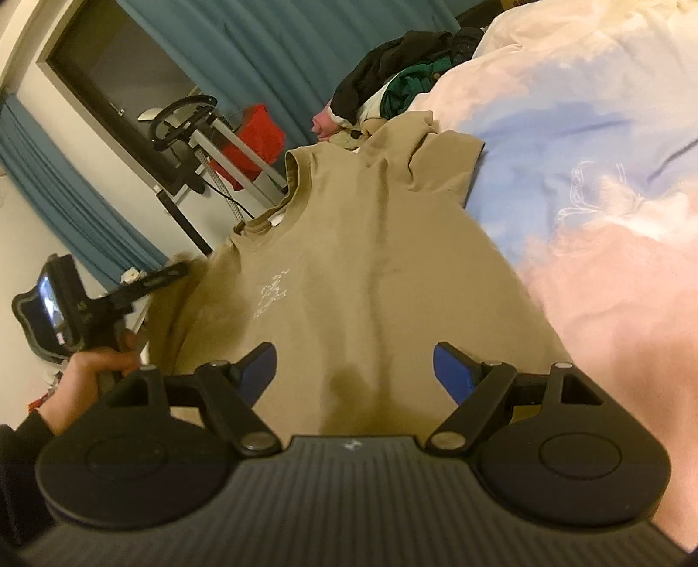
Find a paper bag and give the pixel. No paper bag in this image
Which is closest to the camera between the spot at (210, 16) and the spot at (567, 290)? The spot at (567, 290)
